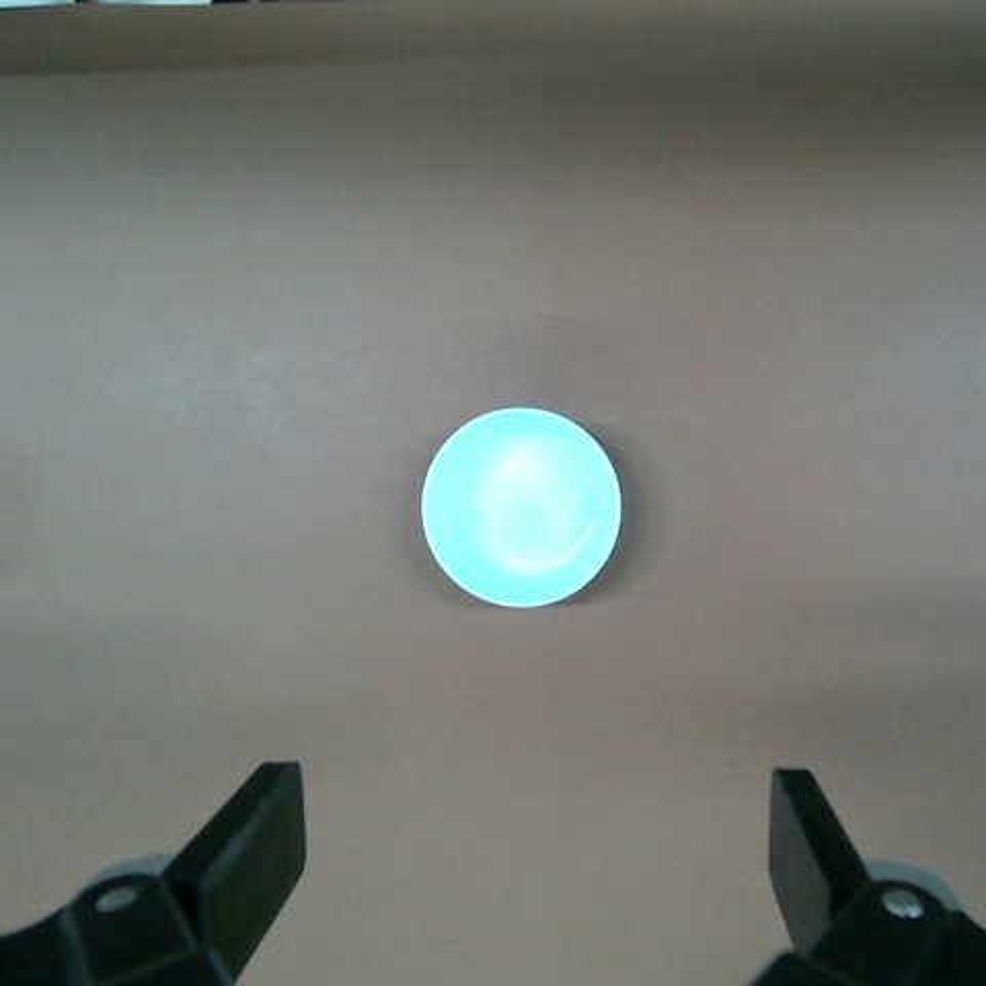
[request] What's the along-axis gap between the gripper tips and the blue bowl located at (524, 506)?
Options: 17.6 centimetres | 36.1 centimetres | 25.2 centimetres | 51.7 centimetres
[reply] 36.1 centimetres
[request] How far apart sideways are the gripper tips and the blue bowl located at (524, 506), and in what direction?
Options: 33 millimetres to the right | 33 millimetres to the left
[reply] 33 millimetres to the left
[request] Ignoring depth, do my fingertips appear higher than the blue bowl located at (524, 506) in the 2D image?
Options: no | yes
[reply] no
